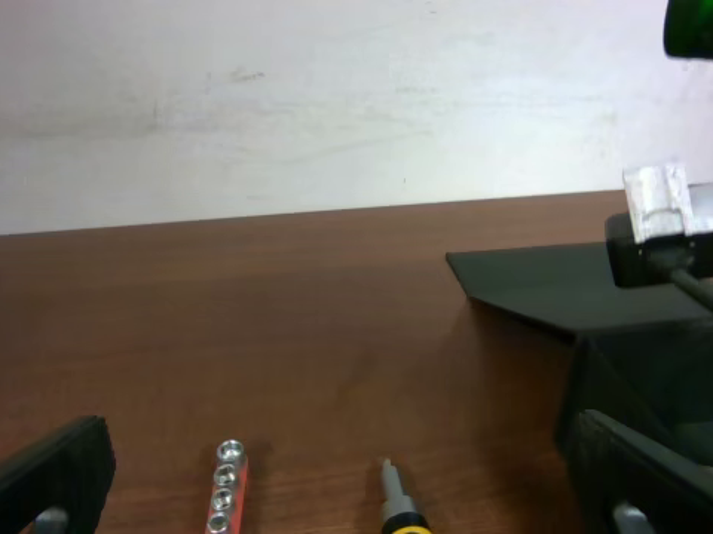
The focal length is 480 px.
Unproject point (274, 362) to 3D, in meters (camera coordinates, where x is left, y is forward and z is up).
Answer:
(0.064, 0.374, -0.075)

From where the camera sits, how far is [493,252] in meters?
0.527

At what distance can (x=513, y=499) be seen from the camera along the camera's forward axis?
273 mm

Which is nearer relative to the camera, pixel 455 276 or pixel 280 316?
pixel 280 316

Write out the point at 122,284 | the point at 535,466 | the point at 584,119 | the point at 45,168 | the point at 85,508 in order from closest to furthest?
the point at 85,508 < the point at 535,466 < the point at 122,284 < the point at 45,168 < the point at 584,119

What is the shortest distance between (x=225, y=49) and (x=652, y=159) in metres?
0.580

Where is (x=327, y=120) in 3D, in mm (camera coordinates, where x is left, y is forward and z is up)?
(36, 586, 178)

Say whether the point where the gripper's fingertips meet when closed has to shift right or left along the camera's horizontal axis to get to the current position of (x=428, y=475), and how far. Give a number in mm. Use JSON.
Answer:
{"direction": "right", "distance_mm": 46}

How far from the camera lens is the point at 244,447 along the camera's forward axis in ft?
0.993

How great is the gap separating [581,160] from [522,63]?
164 millimetres

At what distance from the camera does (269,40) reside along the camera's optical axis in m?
0.535

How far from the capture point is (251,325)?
415 mm

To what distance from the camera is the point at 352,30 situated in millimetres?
542

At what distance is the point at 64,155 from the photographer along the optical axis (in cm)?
55.3

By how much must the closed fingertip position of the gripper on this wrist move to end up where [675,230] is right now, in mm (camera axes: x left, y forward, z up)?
(-128, 95, 48)

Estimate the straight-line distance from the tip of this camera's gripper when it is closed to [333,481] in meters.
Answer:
0.208

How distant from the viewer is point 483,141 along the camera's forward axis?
2.052ft

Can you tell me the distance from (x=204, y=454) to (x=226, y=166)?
0.385 metres

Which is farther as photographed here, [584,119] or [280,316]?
[584,119]

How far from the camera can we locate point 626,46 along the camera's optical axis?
0.591 meters

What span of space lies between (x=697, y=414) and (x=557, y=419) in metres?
0.086

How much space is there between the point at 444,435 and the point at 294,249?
288 millimetres

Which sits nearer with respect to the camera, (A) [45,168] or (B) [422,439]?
(B) [422,439]

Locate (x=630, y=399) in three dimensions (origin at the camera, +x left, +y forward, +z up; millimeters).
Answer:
(-134, 238, -65)

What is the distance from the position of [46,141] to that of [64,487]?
58.8 centimetres

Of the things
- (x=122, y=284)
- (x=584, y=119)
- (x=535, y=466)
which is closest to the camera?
(x=535, y=466)

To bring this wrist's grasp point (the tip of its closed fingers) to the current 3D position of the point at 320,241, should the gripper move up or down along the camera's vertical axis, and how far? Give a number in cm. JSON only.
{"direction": "up", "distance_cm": 6.4}
